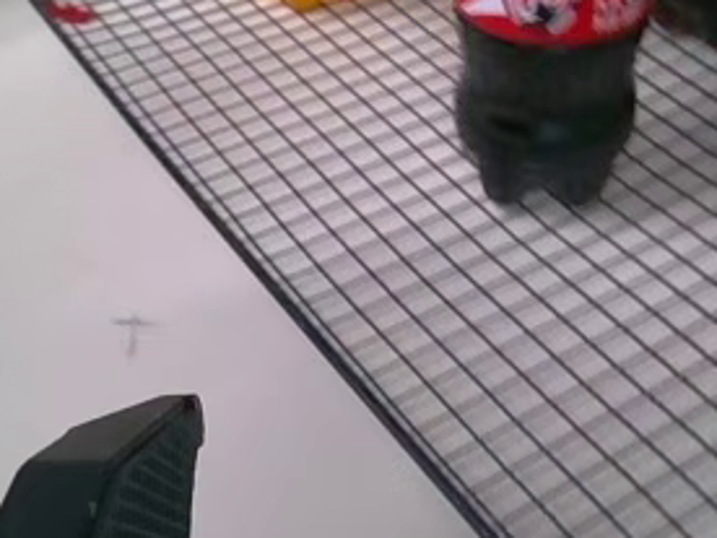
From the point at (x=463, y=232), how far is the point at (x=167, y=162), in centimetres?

Around 11 cm.

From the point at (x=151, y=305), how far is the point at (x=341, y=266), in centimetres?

Around 6 cm.

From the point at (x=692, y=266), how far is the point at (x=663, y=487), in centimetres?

Around 9 cm.

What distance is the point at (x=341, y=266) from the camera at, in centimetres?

Around 34 cm.

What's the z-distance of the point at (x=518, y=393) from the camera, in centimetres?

Around 30 cm.

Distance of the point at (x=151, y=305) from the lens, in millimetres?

Around 329 mm.

